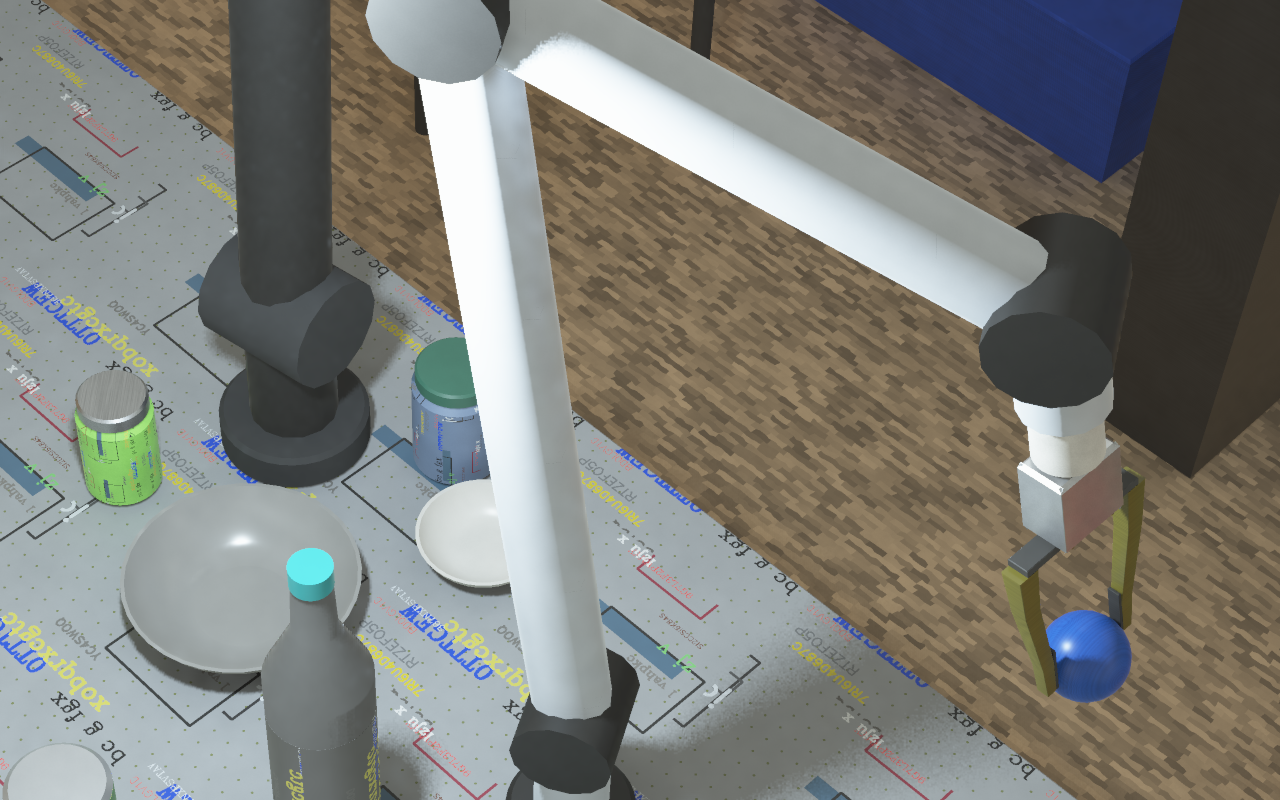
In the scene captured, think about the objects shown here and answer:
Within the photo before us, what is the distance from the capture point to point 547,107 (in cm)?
378.4

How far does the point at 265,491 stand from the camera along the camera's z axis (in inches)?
81.16

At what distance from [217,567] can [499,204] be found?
0.709m

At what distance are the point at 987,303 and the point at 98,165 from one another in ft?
3.880

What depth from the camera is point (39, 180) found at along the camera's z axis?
7.667 feet

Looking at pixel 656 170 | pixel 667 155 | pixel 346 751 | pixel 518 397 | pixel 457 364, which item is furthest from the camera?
pixel 656 170

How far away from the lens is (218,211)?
2322 millimetres

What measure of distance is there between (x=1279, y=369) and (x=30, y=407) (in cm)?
180.5

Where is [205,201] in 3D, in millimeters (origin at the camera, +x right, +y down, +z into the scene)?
(-384, -175, 2329)

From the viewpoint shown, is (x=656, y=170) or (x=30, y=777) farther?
(x=656, y=170)

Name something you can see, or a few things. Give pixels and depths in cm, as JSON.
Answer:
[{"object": "bowl", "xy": [463, 535], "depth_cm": 208.6}, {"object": "ball", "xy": [1089, 655], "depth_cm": 159.5}]

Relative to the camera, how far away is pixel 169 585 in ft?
6.665

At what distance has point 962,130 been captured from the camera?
12.445ft

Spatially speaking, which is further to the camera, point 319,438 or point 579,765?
point 319,438

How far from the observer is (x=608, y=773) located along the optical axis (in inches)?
70.10

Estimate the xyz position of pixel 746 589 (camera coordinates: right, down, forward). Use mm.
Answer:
(84, 149, 2069)

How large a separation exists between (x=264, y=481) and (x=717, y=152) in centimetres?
84.6

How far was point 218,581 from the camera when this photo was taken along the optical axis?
2.045 meters
